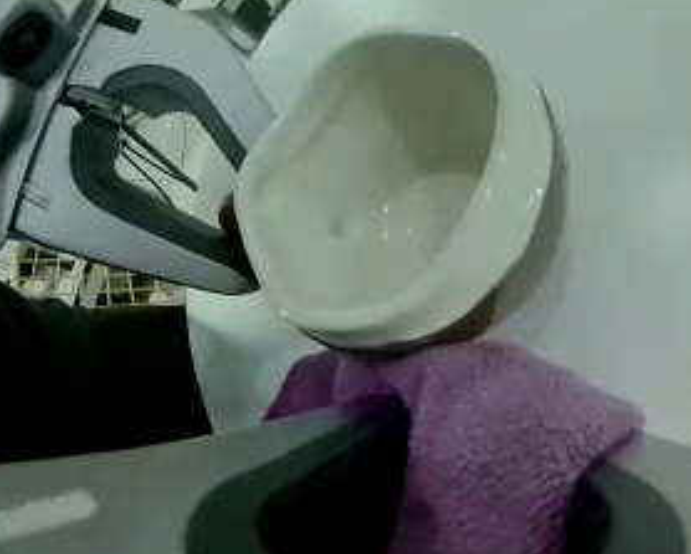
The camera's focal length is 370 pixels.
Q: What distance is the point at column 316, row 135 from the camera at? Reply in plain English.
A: The depth of the point at column 316, row 135 is 4.9 inches.
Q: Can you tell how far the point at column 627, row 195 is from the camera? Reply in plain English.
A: The distance from the camera to the point at column 627, row 195 is 4.2 inches.
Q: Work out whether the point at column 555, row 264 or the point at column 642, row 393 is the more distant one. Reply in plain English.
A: For the point at column 555, row 264 versus the point at column 642, row 393, the deeper object is the point at column 555, row 264.
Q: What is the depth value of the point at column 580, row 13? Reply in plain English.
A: The point at column 580, row 13 lies at roughly 4.9 inches from the camera.
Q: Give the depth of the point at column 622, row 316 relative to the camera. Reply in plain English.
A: Relative to the camera, the point at column 622, row 316 sits at a depth of 4.2 inches.
